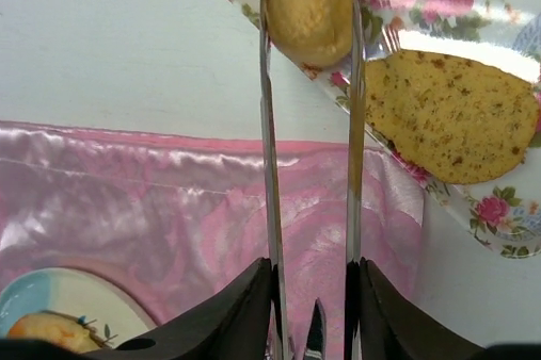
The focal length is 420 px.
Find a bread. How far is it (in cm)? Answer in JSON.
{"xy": [458, 118], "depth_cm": 21.3}
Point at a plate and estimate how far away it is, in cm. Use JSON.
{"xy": [520, 17], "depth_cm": 21.4}
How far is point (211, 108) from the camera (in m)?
0.278
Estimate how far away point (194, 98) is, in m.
0.280
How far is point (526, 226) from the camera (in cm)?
23.6
